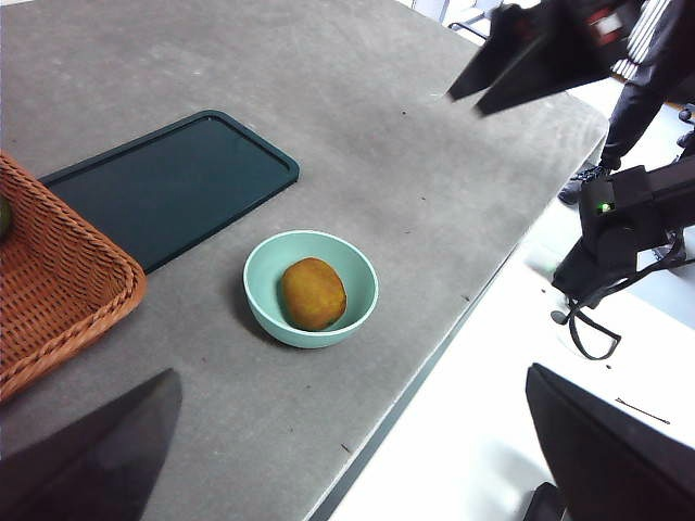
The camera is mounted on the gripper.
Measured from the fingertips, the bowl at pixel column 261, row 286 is 35 cm away.
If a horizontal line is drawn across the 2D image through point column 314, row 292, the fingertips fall below it.
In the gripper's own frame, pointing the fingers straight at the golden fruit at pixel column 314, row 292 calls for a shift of 4 cm left and 11 cm down.
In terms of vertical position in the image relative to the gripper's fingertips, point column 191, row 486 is further down.
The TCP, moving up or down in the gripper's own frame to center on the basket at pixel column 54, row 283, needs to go 10 cm down.
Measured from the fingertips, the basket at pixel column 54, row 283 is 40 cm away.
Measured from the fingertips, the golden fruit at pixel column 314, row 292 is 32 cm away.
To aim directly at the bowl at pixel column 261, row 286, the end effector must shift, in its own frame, down.
